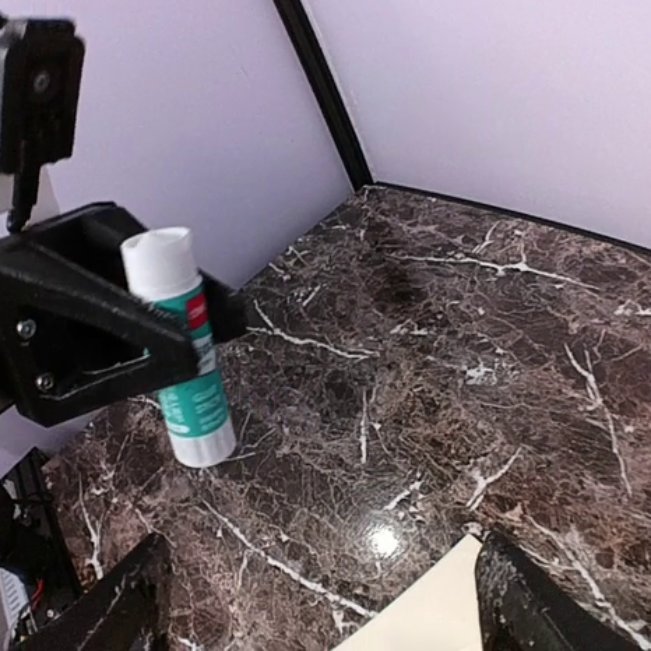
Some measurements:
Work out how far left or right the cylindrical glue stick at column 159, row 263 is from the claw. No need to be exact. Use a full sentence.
The side offset from the fingertips to the cylindrical glue stick at column 159, row 263 works out to 0.05 metres left.
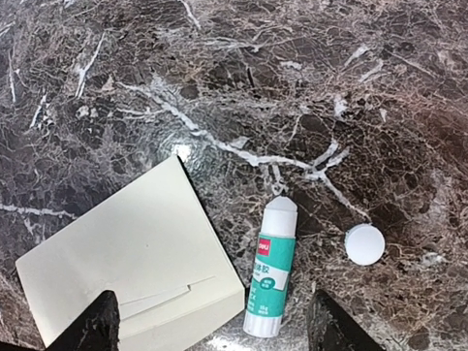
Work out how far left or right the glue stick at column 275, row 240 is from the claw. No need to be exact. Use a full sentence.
The side offset from the fingertips to the glue stick at column 275, row 240 works out to 0.04 metres right.
